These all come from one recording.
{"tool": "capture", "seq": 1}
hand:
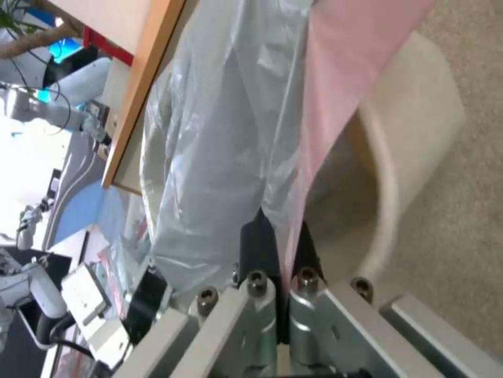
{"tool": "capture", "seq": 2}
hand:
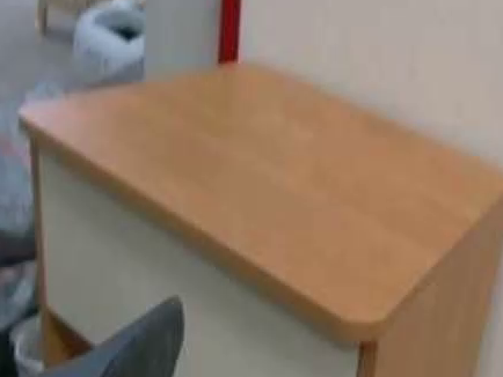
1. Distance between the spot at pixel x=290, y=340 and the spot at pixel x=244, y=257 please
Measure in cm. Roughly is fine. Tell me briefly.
roughly 6 cm
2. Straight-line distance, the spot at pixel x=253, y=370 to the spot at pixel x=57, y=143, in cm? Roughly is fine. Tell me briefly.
My estimate is 23 cm.
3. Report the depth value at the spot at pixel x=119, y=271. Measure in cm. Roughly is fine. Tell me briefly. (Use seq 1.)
Looks like 77 cm.
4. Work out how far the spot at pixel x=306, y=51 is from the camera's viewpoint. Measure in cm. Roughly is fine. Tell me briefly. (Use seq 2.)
It's roughly 73 cm from the lens.
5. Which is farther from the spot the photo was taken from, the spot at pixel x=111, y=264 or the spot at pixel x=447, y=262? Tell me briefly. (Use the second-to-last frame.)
The spot at pixel x=111, y=264, by depth.
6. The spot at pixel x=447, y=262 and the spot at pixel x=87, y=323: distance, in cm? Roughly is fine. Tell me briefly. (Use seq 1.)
Roughly 47 cm.
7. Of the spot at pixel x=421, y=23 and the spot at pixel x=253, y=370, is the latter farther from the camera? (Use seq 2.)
no
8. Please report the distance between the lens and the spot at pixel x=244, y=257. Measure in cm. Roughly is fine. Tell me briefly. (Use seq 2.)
That's 41 cm.
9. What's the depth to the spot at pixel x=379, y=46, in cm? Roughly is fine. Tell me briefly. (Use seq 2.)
Approximately 66 cm.
